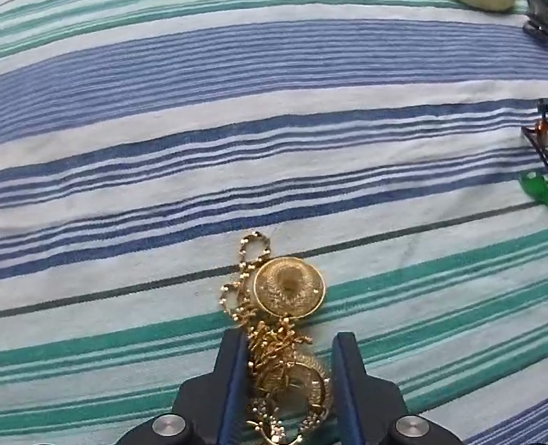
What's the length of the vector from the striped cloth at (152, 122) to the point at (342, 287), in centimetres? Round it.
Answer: 10cm
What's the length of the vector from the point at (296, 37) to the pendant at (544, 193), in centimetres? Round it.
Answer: 14cm
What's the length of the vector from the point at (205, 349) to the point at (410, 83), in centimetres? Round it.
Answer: 16cm
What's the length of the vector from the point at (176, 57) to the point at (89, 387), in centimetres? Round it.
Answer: 15cm
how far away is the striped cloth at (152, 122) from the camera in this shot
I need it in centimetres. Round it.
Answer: 17cm
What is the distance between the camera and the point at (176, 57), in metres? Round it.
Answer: 0.19m
